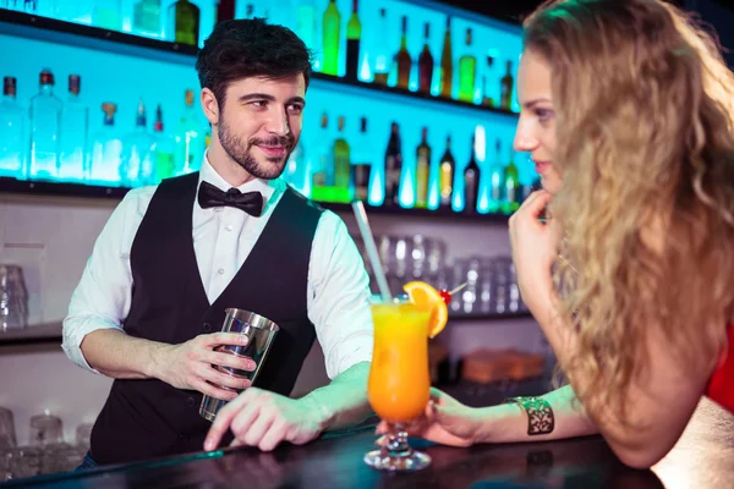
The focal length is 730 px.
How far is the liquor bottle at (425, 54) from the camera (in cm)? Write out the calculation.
Opposite edges: (426, 22), (426, 95)
Physical size ≈ 31.3 cm
Apparent size = 95 − 22 = 73 px
Depth = focal length × physical size / apparent size = 730 × 31.3 / 73 = 313.0 cm
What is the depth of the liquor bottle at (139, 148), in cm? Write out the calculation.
Opposite edges: (140, 99), (139, 186)
Physical size ≈ 28.6 cm
Apparent size = √((140 − 139)² + (186 − 99)²) = 87 px
Depth = focal length × physical size / apparent size = 730 × 28.6 / 87 = 240.0 cm
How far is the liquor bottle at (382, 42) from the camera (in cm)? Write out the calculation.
Opposite edges: (385, 9), (380, 85)
Physical size ≈ 31.4 cm
Apparent size = √((385 − 380)² + (85 − 9)²) = 76 px
Depth = focal length × physical size / apparent size = 730 × 31.4 / 76 = 301.6 cm
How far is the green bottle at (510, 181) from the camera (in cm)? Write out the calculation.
Opposite edges: (512, 149), (510, 214)
Physical size ≈ 31.2 cm
Apparent size = √((512 − 510)² + (214 − 149)²) = 65 px
Depth = focal length × physical size / apparent size = 730 × 31.2 / 65 = 350.4 cm
